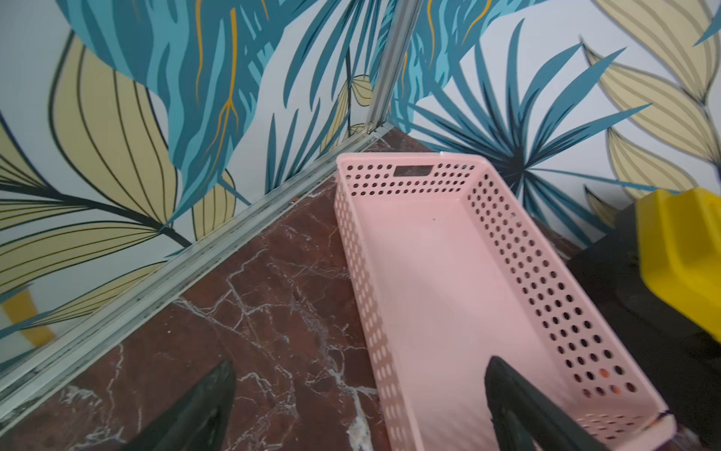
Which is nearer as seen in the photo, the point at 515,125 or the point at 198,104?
the point at 198,104

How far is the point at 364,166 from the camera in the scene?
348mm

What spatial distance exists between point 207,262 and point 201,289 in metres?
0.038

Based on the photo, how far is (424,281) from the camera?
13.54 inches

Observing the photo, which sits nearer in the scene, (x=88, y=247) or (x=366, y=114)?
(x=88, y=247)

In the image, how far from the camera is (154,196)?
0.865 feet

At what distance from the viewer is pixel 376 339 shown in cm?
24.8

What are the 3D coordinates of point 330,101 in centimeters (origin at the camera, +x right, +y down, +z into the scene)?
(-5.0, -19.7, 43.0)

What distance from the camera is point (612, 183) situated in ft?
1.379

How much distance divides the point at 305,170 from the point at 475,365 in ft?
1.263

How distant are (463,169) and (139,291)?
1.545 ft

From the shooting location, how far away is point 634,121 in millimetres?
368

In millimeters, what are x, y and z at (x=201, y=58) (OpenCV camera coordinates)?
(-142, -139, 226)

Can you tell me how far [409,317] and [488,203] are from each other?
0.222 meters

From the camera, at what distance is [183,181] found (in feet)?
0.926

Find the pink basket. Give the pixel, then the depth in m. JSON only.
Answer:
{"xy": [503, 219], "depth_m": 0.380}

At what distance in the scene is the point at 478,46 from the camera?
1.386 feet

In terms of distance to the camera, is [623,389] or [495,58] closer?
[623,389]
